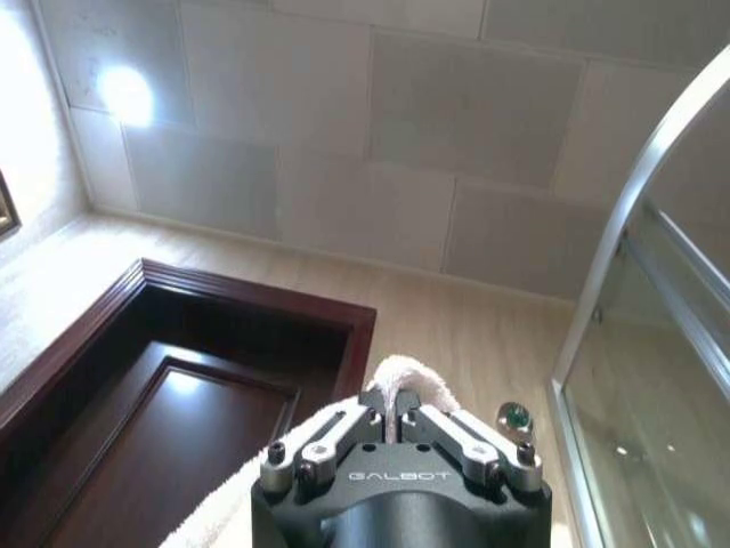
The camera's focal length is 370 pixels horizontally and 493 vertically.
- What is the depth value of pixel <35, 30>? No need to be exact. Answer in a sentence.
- I'd estimate 123cm.
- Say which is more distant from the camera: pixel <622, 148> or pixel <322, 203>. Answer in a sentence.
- Pixel <322, 203>, it's more distant.
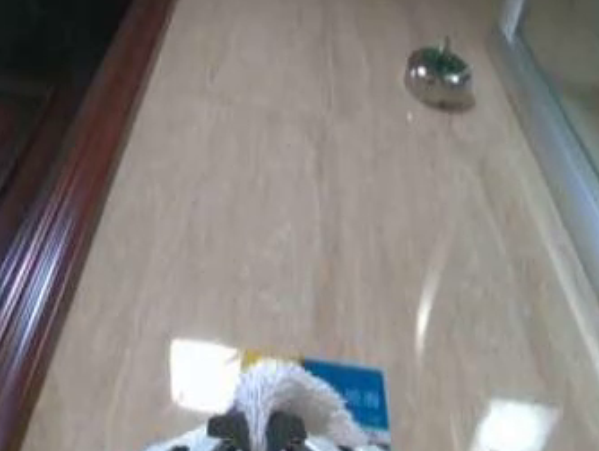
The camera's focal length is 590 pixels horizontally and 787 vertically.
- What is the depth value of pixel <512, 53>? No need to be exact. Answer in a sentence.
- I'd estimate 91cm.
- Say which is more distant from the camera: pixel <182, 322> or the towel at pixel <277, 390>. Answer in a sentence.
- Pixel <182, 322>, it's more distant.
